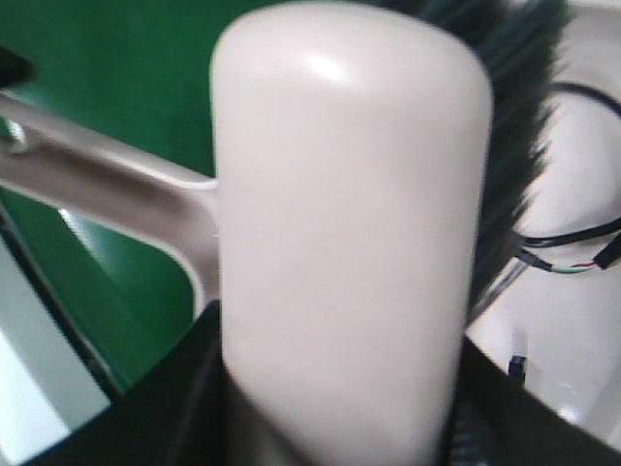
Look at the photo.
[request] What is the Euclidean distance between the point at (355, 98) and the point at (326, 222) (metres)?
[reply] 0.016 m
[request] What distance separates the point at (24, 331) from the camera (metres)?
[reply] 0.361 m
[request] Estimate the distance from the camera to the point at (67, 402). I need it in metres.
[reply] 0.356 m
